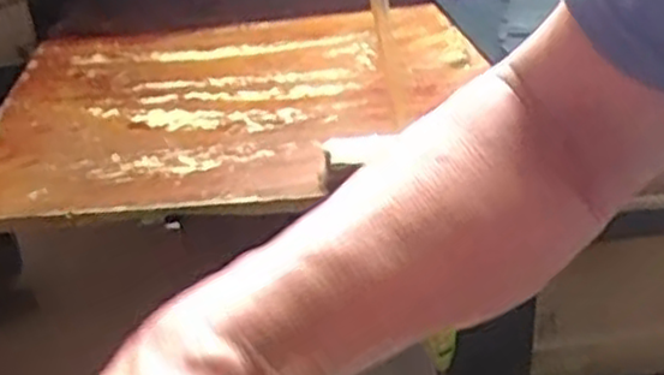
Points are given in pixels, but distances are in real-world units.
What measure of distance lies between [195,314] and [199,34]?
0.602 metres

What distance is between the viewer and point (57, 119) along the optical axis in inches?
28.27

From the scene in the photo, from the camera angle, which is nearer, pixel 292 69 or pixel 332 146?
pixel 332 146

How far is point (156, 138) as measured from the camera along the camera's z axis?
26.56 inches

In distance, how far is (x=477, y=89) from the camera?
37.9 centimetres

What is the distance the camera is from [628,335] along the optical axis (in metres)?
1.185

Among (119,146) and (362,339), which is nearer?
(362,339)

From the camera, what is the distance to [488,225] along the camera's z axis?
0.342 meters

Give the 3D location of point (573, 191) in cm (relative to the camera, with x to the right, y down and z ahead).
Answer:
(10.0, 0.2, 35.6)

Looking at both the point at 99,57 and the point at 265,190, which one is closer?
the point at 265,190

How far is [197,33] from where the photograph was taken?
843mm

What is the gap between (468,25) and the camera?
853mm

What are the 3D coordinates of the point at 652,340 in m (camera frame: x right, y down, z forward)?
(0.449, 0.214, 1.198)

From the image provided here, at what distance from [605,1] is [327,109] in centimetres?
39.8

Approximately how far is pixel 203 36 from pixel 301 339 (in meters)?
0.587

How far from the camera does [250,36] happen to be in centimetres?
84.1

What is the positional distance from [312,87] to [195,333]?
491 mm

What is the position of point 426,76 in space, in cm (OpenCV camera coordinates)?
(8.2, -9.6, 74.1)

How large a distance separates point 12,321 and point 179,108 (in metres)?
0.276

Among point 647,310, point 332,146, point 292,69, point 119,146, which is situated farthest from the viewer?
point 647,310

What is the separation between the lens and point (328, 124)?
682mm

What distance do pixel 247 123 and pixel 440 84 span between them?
16.8 cm

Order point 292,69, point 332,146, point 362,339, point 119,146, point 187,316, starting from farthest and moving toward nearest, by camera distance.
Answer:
point 292,69 > point 119,146 > point 332,146 > point 362,339 > point 187,316
